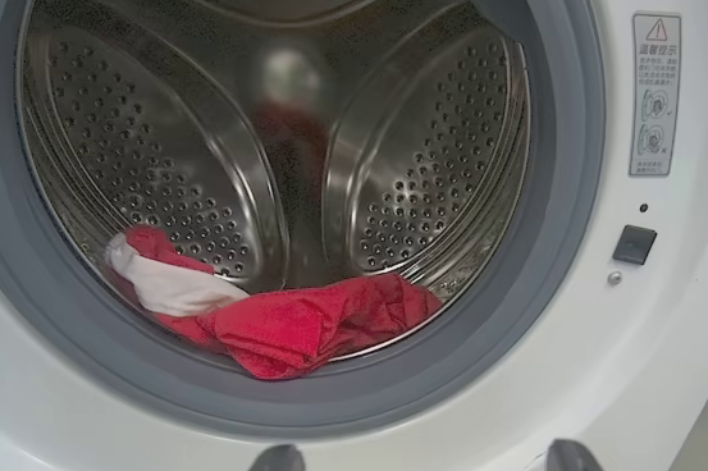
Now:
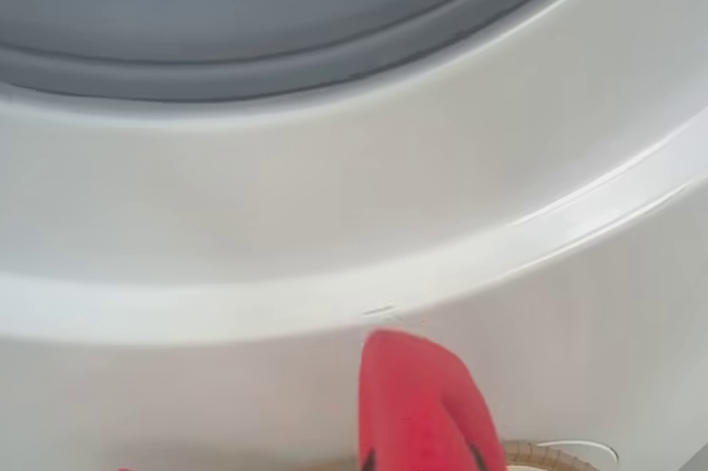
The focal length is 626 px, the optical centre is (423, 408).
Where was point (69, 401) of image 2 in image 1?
out of view
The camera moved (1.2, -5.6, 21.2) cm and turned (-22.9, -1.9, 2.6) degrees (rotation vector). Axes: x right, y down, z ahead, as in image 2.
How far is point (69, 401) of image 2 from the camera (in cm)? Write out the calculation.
In image 1: out of view, so can't triangulate
Depth by eye ≈ 25.2 cm
